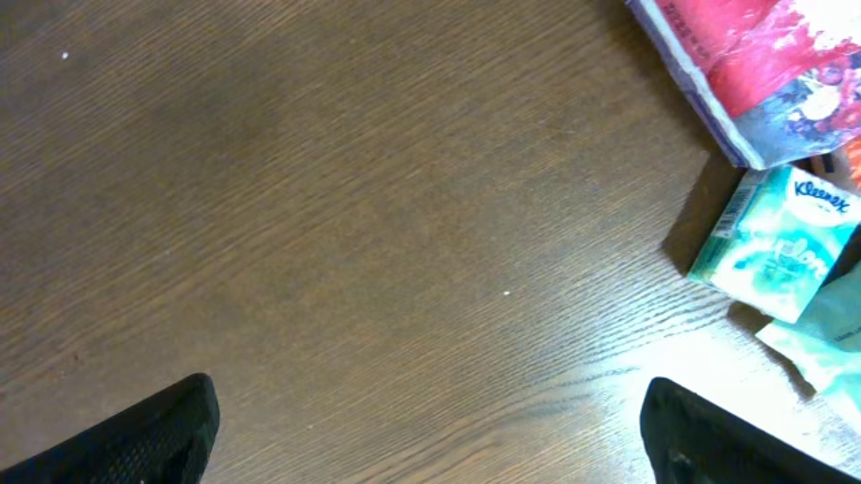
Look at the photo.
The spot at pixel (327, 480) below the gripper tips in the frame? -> yes
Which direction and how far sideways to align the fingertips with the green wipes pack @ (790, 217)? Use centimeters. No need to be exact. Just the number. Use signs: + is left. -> -19
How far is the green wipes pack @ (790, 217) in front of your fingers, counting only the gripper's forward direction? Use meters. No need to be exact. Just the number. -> 0.14
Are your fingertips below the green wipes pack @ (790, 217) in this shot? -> yes
